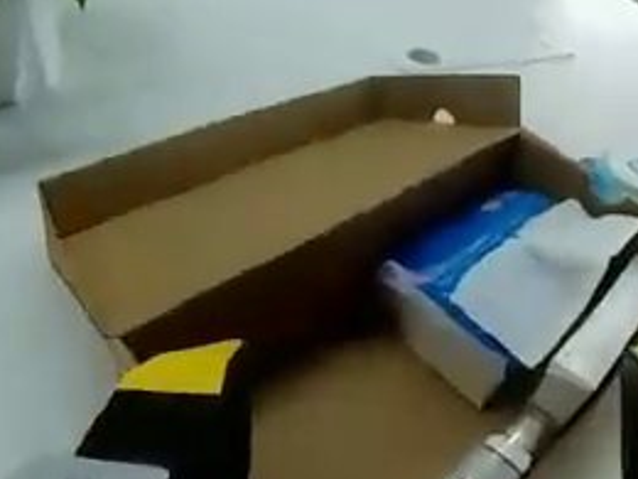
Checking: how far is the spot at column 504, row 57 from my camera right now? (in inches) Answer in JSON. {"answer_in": 24.2}
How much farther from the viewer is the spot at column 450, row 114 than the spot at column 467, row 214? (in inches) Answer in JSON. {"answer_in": 2.7}
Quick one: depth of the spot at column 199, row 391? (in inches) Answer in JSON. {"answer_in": 3.9}
